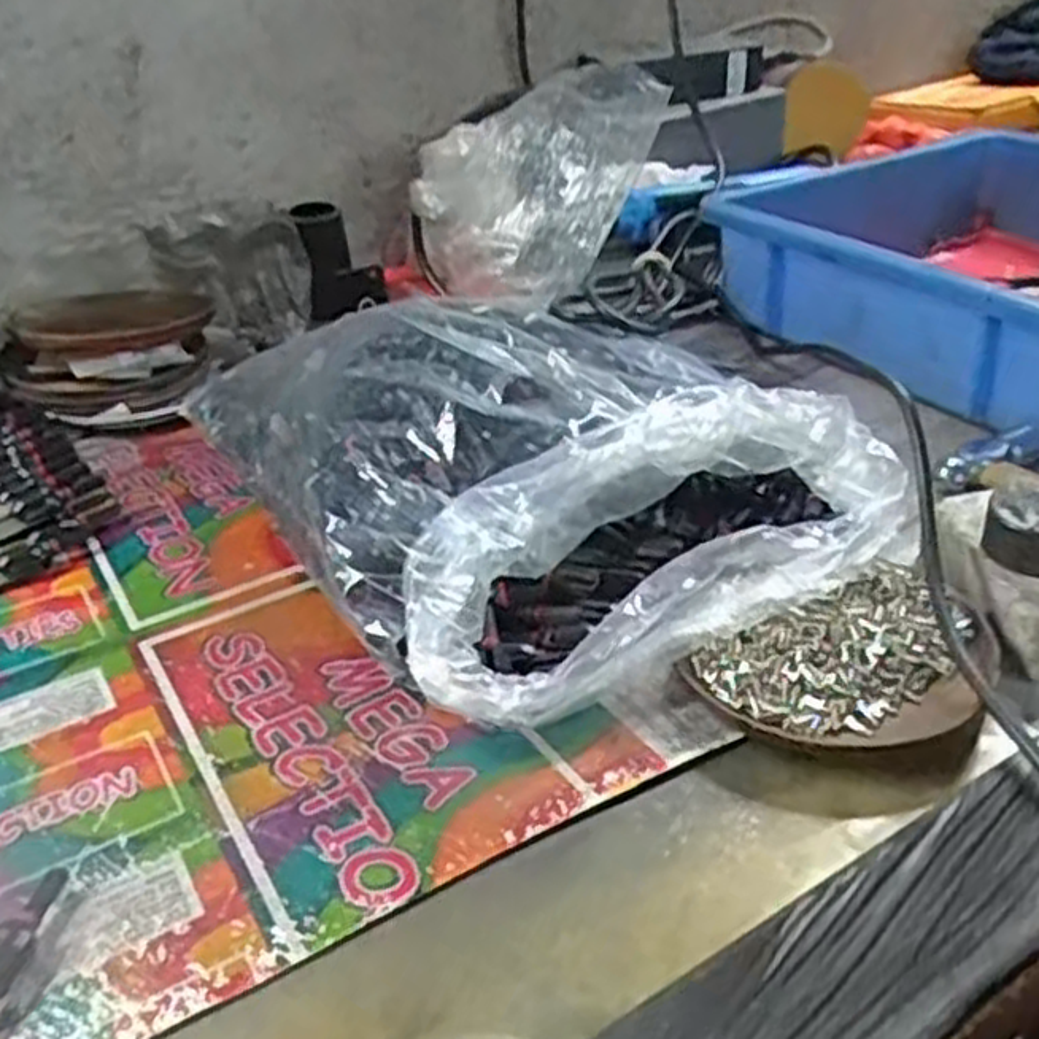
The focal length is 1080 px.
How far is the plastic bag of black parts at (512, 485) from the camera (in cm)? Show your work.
Edge pixels: (245, 485), (910, 485)
True span ≈ 30.5 cm
Span in the image = 910 - 245 = 665 px
Distance from the camera = focal length · true span / span in the image = 1080 · 30.5 / 665 = 49.5 cm
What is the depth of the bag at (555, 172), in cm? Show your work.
Edge pixels: (409, 187), (633, 187)
True span ≈ 14.3 cm
Span in the image = 633 - 409 = 224 px
Distance from the camera = focal length · true span / span in the image = 1080 · 14.3 / 224 = 68.9 cm
